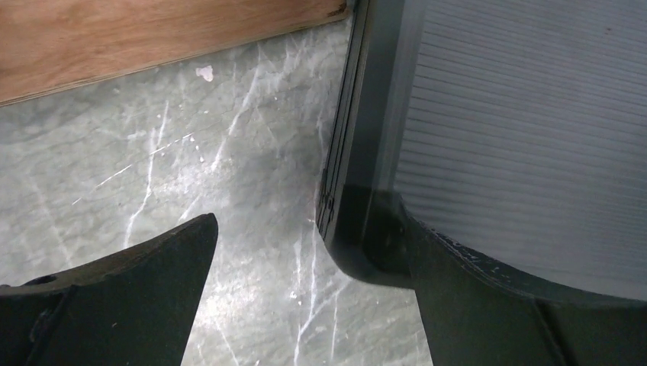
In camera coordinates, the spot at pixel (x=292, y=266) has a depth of 26.2 centimetres.
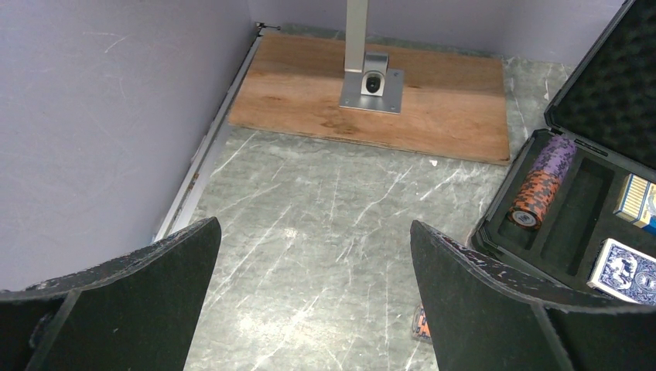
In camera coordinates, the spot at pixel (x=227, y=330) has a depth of 39.7 centimetres.
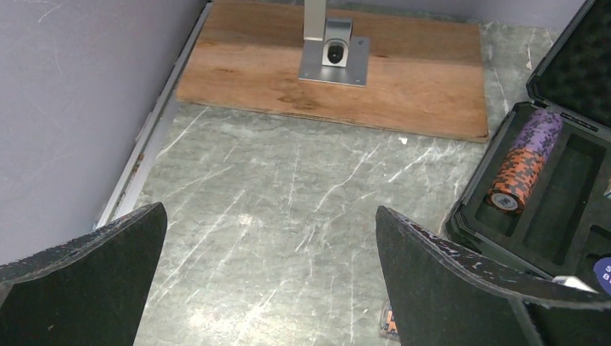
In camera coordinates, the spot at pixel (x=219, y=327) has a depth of 39.3 centimetres.
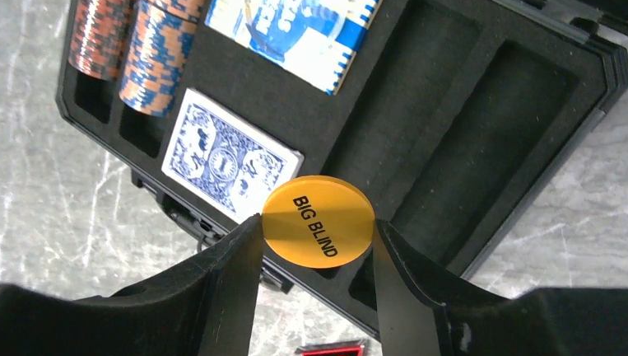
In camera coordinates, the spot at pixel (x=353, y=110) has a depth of 20.6 centimetres.
